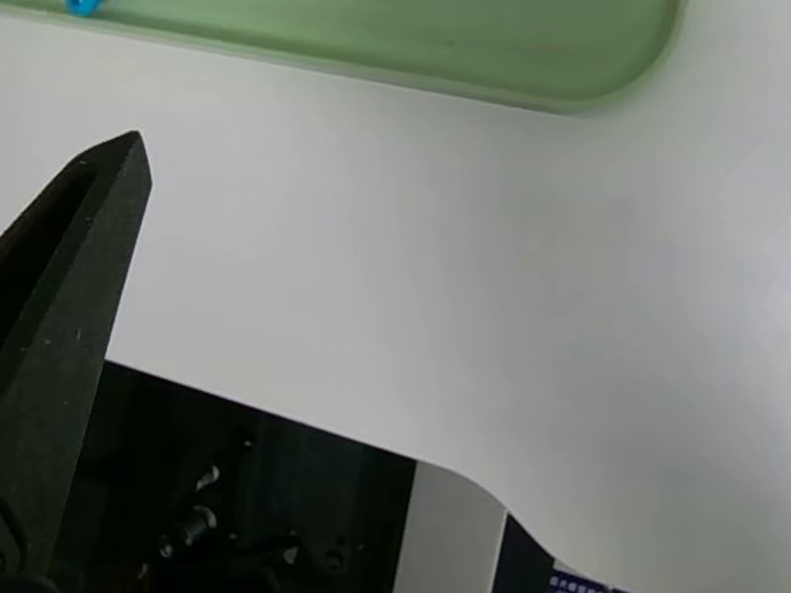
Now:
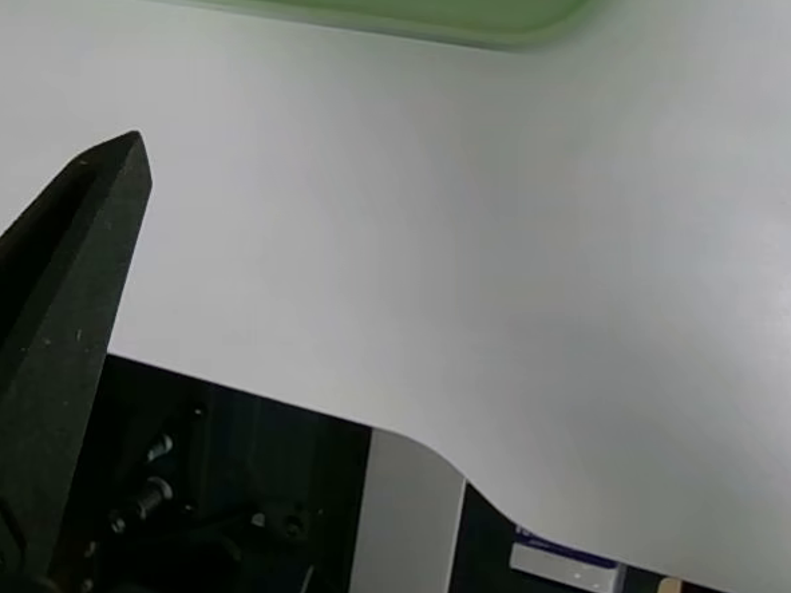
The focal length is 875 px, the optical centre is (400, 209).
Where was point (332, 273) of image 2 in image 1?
[392, 314]
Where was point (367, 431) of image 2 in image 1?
[411, 465]
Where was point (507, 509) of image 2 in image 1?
[541, 539]
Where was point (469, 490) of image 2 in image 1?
[509, 526]
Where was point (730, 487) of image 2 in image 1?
[765, 533]
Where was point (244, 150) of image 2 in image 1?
[314, 196]
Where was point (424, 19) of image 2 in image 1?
[488, 82]
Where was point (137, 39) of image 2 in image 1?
[219, 91]
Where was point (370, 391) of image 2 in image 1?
[423, 427]
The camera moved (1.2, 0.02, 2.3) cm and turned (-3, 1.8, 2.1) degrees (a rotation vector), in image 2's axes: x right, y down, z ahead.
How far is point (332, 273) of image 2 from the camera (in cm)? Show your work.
In image 1: (392, 314)
Lens distortion: small
Corrected for the turn = (392, 314) rotated by (3, -1.8, -2.1) degrees = (368, 269)
Disparity in x = 368 - 332 = 36 px
Pixels from centre = 368 - 400 = -32 px
Depth = (focal length * move right - pixels from centre * move ahead) / disparity = (875 * 1.2 - (-32) * 2.3) / 36 = (1050 - (-73.6)) / 36 = 1123.6 / 36 = 31.2 cm
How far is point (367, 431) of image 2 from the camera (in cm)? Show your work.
In image 1: (411, 465)
Lens distortion: small
Corrected for the turn = (411, 465) rotated by (3, -1.8, -2.1) degrees = (392, 416)
Disparity in x = 392 - 367 = 25 px
Pixels from centre = 392 - 400 = -8 px
Depth = (focal length * move right - pixels from centre * move ahead) / disparity = (875 * 1.2 - (-8) * 2.3) / 25 = (1050 - (-18.4)) / 25 = 1068.4 / 25 = 42.7 cm
